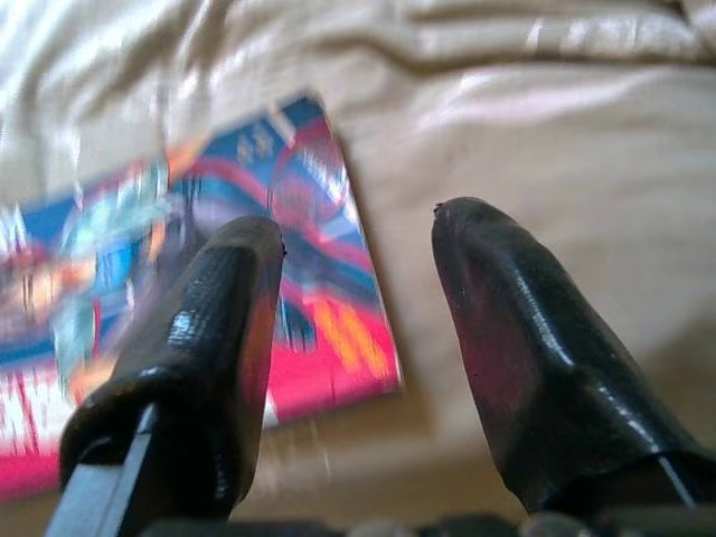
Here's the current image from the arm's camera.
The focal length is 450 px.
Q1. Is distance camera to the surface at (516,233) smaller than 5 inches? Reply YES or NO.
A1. YES

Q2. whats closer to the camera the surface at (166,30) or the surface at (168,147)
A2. surface at (168,147)

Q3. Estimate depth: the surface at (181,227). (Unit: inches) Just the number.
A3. 8.3

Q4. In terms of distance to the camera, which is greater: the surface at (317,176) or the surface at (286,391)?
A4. surface at (317,176)

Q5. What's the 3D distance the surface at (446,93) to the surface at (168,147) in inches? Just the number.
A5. 5.9

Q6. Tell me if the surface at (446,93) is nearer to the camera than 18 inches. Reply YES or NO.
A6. YES

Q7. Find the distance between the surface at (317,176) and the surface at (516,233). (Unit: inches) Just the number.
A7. 5.8

